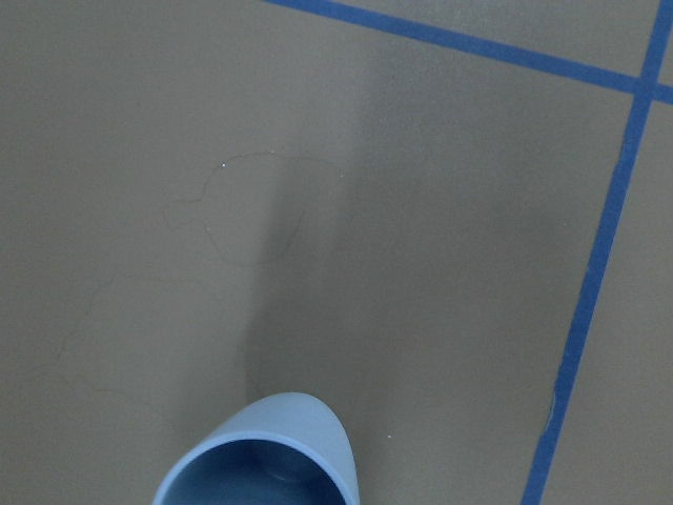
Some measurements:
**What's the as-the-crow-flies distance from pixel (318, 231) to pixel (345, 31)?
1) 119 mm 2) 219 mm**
1) 119 mm

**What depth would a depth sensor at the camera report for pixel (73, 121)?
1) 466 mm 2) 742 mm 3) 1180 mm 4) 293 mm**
4) 293 mm

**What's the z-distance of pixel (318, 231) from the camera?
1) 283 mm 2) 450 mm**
1) 283 mm

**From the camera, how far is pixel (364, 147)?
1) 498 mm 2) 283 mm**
2) 283 mm

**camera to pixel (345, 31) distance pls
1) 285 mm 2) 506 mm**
1) 285 mm

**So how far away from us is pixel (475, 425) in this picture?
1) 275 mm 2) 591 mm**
1) 275 mm

